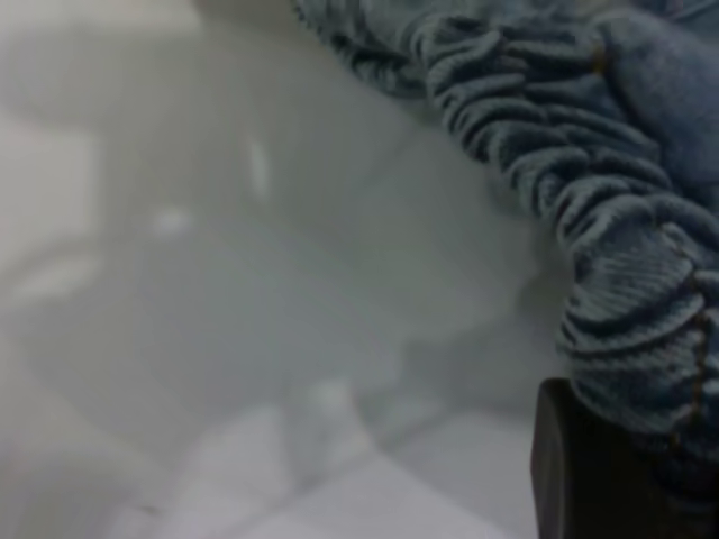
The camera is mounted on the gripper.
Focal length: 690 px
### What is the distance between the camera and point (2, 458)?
234mm

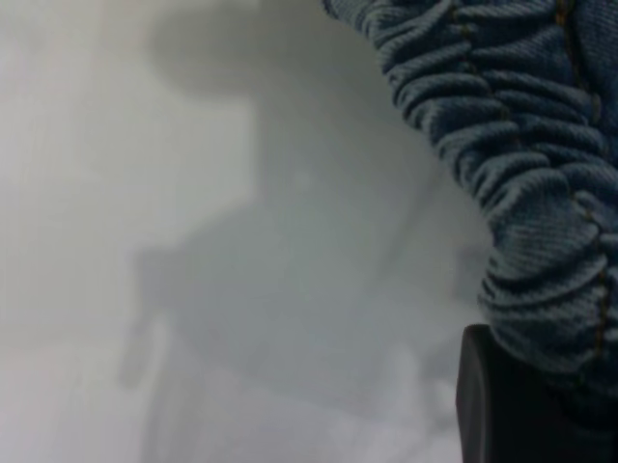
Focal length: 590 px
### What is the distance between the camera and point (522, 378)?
104mm

